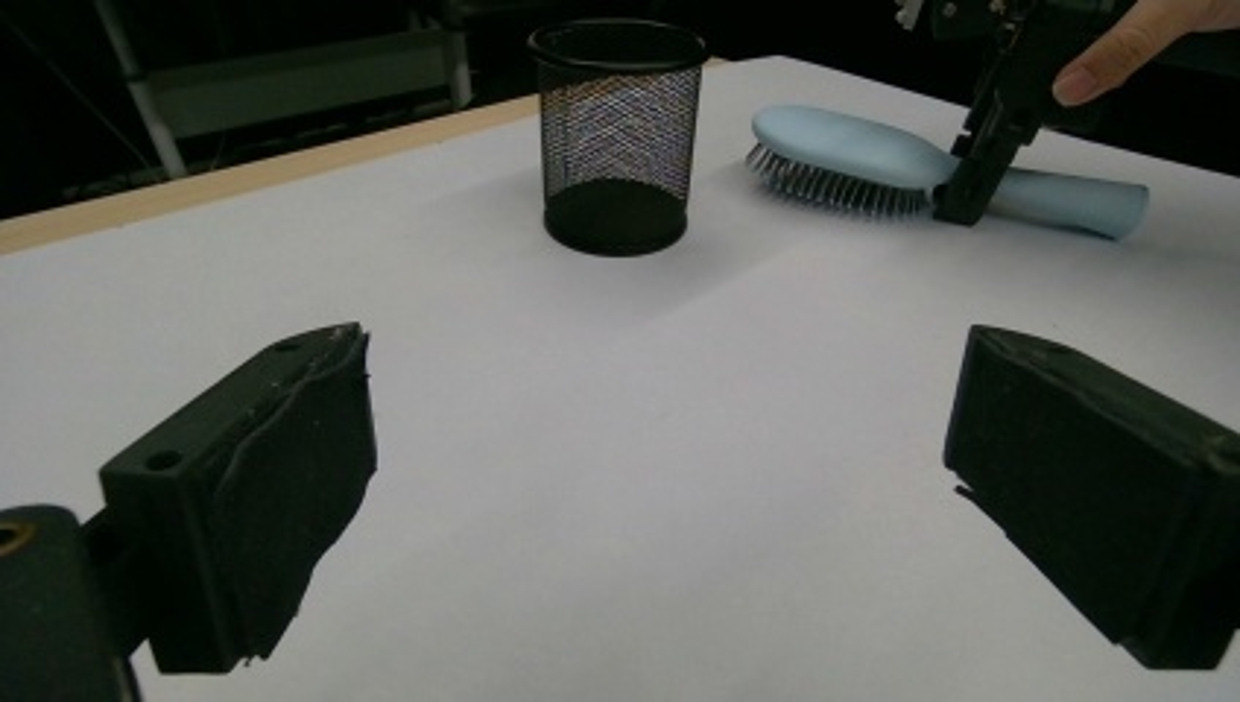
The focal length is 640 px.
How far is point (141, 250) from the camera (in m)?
0.334
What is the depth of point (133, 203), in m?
0.415
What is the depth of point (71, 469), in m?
0.223
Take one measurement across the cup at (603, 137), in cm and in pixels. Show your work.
True size ≈ 7.7 cm
Opposite edges: (542, 137), (694, 137)
Apparent size = 694 − 542 = 152 px
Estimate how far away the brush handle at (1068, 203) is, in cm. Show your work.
True size ≈ 3.0 cm
Opposite edges: (1064, 227), (1073, 175)
Apparent size = √((1073 − 1064)² + (227 − 175)²) = 53 px
Depth = focal length × true size / apparent size = 640 × 3.0 / 53 = 36.2 cm
